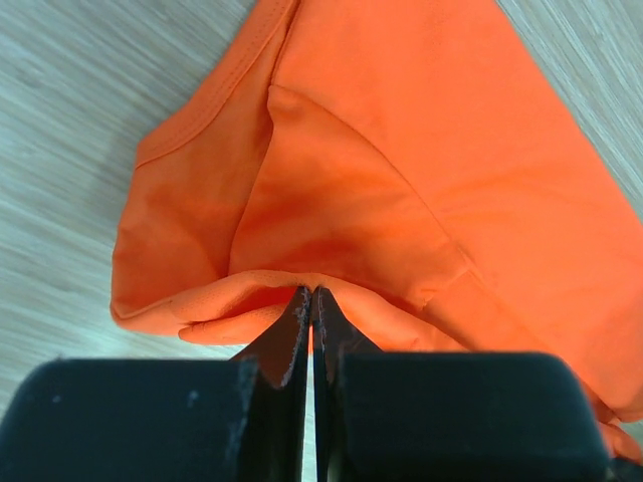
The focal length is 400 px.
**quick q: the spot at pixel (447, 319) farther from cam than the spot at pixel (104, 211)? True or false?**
True

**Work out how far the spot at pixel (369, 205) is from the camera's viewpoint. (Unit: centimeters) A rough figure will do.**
24 cm from the camera.

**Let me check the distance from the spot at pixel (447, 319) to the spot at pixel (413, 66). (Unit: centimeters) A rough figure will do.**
It comes to 18 cm.

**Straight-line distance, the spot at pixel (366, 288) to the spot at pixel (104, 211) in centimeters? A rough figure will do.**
Roughly 16 cm in a straight line.

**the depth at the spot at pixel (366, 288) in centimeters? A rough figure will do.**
24 cm.

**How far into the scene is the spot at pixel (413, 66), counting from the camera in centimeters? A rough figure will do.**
Estimated at 22 cm.

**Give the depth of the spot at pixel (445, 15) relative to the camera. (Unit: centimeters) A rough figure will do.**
21 cm or so.

